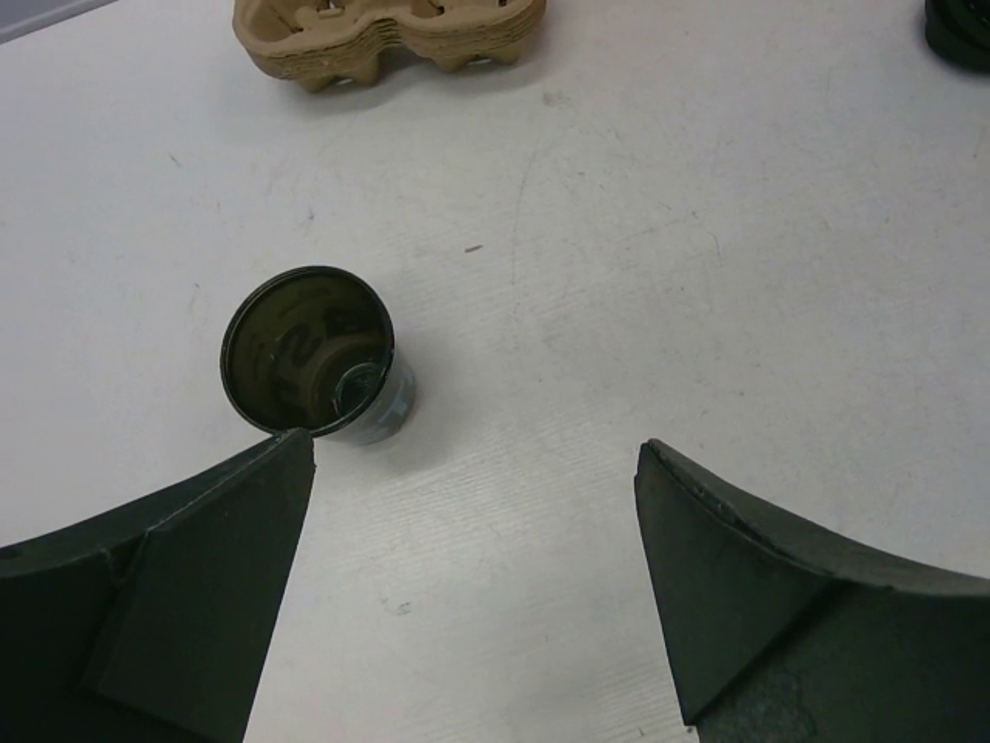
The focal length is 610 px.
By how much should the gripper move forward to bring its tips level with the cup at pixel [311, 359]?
about 160 mm
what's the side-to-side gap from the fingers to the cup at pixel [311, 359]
left: 107 mm
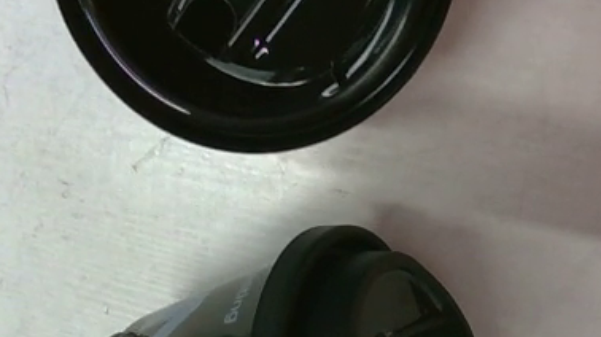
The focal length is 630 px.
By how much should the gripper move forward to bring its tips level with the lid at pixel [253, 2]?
about 56 mm
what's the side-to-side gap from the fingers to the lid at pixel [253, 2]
right: 1 mm
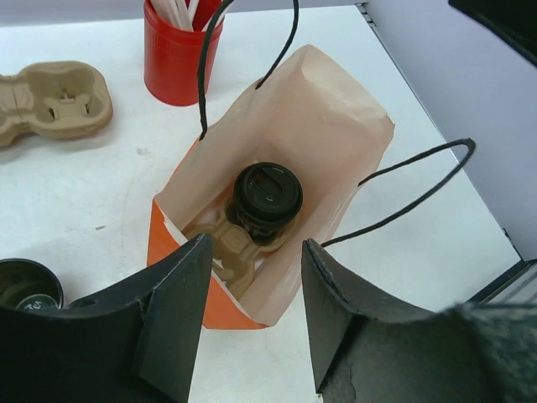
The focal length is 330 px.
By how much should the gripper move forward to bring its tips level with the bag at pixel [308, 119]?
about 219 mm
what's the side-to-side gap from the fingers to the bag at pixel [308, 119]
right: 47 mm
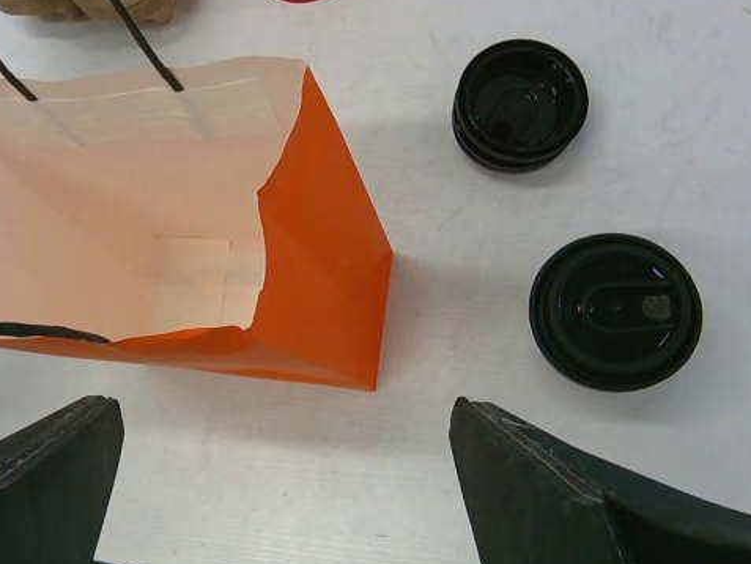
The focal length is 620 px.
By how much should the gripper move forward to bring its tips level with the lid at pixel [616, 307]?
about 131 mm
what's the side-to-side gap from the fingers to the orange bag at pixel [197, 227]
left: 67 mm
